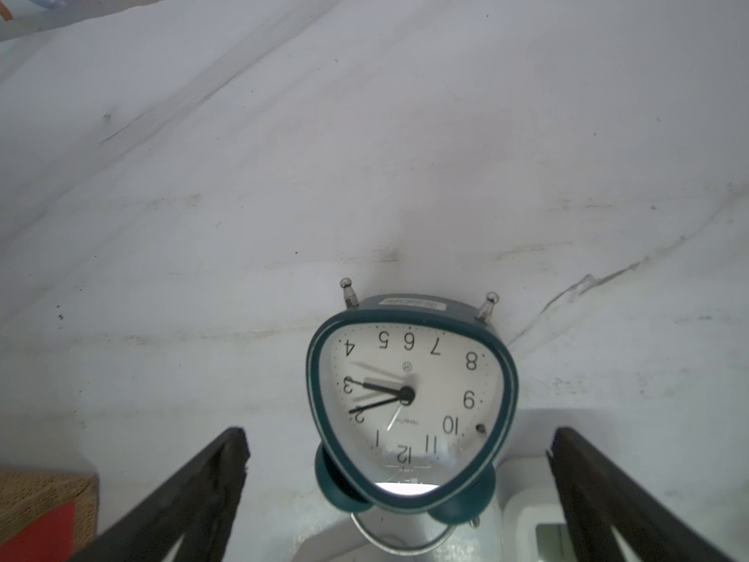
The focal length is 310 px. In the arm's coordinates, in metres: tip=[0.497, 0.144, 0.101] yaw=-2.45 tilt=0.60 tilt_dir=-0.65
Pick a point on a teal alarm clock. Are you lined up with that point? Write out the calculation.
Teal alarm clock: at (410, 404)
Spot straight below the gripper: (413, 409)
Gap right in the picture: about -0.001 m
Gap up in the picture: about 0.002 m
Picture right, in the arm's axes = (cos(yaw), sin(yaw)) = (cos(-2.45), sin(-2.45)) = (-0.770, -0.638)
Picture up, in the arm's axes = (-sin(yaw), cos(yaw)) = (0.638, -0.770)
Move = gap right * picture right + gap up * picture up = -0.001 * (-0.770, -0.638) + 0.002 * (0.638, -0.770) = (0.002, -0.001) m
New position = tip + move = (0.497, 0.144) + (0.002, -0.001) = (0.499, 0.143) m
Length of the move = sqrt(0.002^2 + (-0.001)^2) = 0.002 m
Lined up (within 0.02 m)? 0.002 < 0.02, so yes
